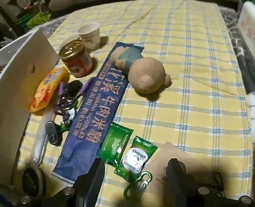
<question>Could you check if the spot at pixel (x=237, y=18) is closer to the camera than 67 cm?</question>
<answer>yes</answer>
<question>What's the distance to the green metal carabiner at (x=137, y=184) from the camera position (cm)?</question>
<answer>approximately 16.4 cm</answer>
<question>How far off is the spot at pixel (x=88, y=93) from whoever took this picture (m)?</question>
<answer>approximately 0.239 m</answer>
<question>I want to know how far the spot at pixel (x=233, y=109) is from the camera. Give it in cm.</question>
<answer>approximately 18.0 cm</answer>
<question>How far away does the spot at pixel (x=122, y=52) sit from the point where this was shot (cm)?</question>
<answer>approximately 22.1 cm</answer>
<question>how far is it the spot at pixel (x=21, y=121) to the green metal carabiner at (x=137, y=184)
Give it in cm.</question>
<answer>approximately 24.2 cm</answer>
